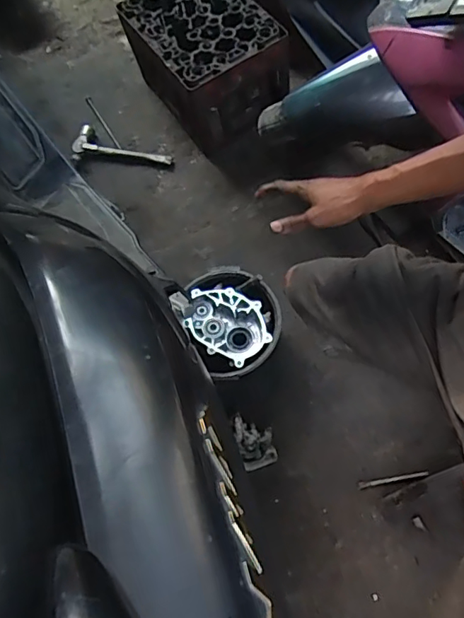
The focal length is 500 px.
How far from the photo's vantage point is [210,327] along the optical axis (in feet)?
3.549

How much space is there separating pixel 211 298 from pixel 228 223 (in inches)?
11.56

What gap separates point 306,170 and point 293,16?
16.43 inches

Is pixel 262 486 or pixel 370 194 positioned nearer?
pixel 370 194

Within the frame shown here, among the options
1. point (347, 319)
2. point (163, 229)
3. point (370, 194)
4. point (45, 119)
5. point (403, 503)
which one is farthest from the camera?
point (45, 119)

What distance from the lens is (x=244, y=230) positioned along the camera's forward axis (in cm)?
129.1

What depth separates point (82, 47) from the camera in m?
1.679

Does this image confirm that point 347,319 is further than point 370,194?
Yes

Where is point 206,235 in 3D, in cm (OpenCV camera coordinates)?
(-6.6, -19.5, 129.8)

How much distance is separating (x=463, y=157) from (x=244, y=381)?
70.7cm

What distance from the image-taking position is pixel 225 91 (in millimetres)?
1236

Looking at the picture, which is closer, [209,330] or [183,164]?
[209,330]

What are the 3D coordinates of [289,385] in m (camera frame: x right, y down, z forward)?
(0.129, 0.164, 1.108)

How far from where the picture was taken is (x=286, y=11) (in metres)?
1.259

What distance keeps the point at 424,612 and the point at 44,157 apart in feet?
3.785

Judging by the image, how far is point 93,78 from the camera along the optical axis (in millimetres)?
1573

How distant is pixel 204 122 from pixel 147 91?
0.956 feet

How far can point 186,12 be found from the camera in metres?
1.242

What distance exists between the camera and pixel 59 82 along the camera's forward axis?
5.223 feet

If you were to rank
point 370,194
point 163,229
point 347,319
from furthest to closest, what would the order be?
point 163,229 → point 347,319 → point 370,194

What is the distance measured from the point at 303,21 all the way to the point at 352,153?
0.395 metres

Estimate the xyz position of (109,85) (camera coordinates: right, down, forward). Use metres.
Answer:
(-0.389, -0.719, 1.552)

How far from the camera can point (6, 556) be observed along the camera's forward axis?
23.0 centimetres
